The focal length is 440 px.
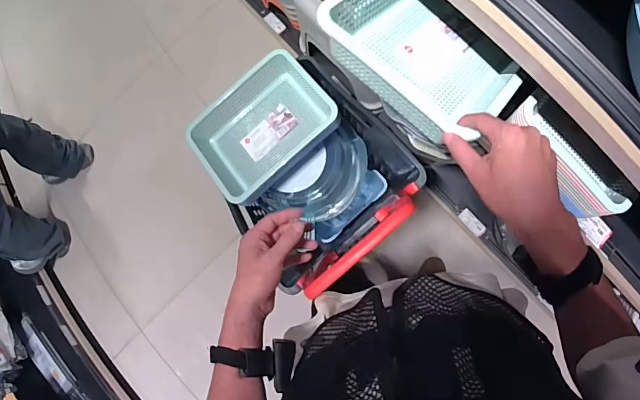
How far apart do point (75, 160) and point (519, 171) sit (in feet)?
5.744

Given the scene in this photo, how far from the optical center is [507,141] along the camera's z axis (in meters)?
0.371

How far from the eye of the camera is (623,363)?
28.6cm

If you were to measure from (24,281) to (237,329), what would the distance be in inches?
58.18

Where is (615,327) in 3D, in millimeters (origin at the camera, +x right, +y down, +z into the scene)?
(286, 140, 350)

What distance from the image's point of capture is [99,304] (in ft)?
5.357

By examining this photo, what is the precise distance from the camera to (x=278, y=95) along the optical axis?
1.068 meters

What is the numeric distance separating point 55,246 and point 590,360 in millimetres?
1830

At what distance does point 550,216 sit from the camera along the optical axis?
1.153 feet

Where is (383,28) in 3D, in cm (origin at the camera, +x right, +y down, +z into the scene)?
(8.3, -23.3, 55.5)

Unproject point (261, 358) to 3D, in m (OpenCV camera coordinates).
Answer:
(-0.078, 0.200, 0.522)

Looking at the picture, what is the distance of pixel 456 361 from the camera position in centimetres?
39.2

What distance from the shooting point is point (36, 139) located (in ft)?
4.505

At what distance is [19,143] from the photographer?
4.415 ft

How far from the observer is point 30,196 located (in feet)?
5.640
